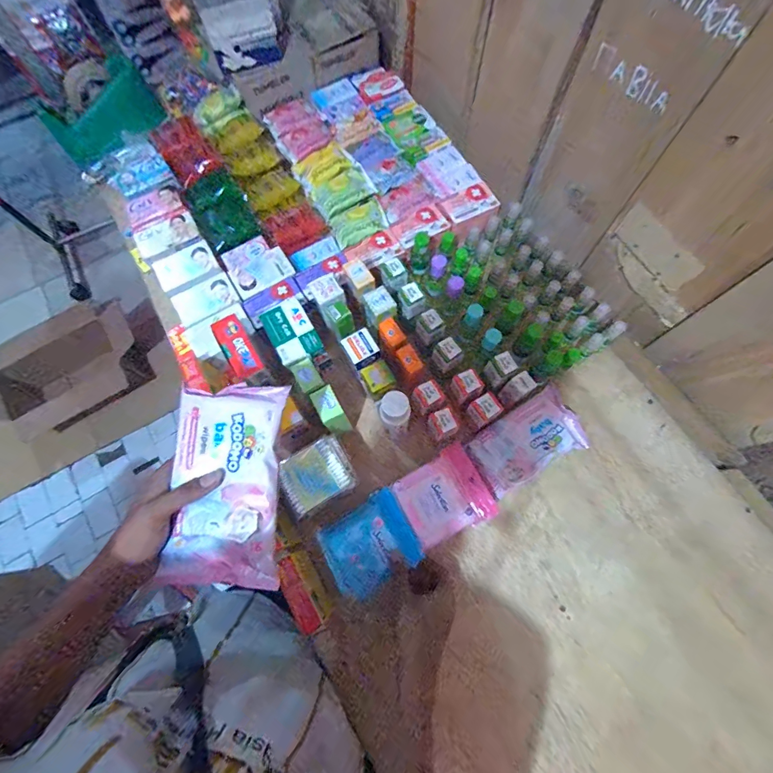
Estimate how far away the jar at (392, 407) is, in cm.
49.1
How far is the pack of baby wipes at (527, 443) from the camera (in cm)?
56.7
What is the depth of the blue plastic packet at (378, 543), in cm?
50.4
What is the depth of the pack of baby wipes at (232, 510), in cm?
36.3
